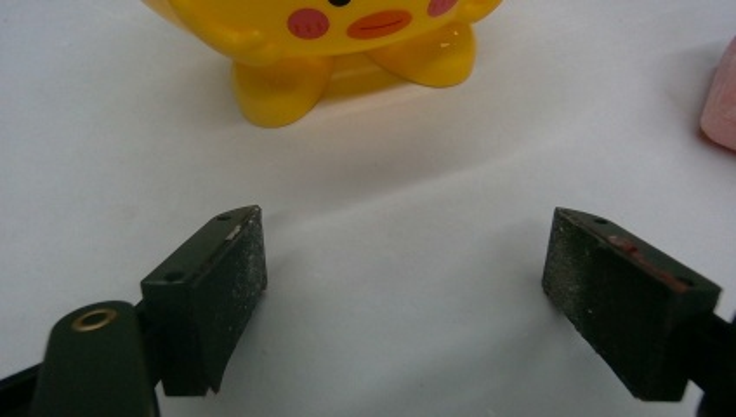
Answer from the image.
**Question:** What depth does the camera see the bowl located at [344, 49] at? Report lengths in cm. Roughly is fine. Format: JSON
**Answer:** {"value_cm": 10}

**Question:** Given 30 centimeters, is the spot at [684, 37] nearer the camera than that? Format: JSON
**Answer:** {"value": true}

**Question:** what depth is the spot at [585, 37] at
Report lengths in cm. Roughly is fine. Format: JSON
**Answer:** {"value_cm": 15}

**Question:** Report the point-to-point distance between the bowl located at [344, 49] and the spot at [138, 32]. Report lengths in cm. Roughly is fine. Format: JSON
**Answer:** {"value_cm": 11}

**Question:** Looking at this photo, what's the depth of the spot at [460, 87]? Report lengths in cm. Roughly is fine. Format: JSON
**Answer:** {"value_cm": 14}

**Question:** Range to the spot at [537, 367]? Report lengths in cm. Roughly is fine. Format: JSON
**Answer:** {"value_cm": 10}

